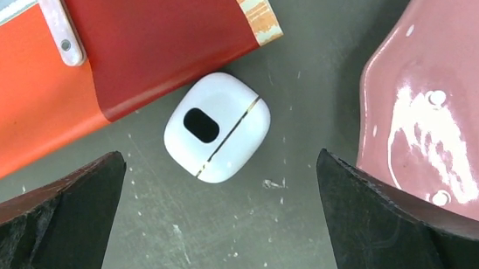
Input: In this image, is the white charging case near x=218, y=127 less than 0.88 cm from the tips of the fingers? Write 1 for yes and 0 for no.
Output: 0
